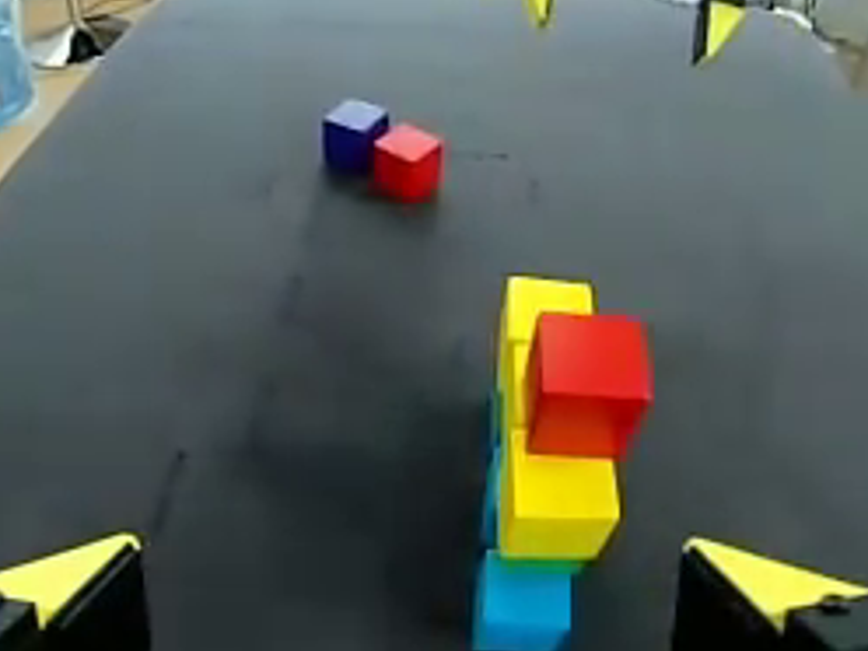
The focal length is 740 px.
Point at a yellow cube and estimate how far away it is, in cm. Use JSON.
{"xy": [558, 502], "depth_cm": 19.8}
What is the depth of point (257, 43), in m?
0.587
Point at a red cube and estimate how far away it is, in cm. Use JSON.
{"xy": [589, 355], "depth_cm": 20.2}
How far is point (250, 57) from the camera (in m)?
0.568
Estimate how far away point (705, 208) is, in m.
0.452
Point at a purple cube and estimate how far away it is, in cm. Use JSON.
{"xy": [355, 124], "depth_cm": 44.1}
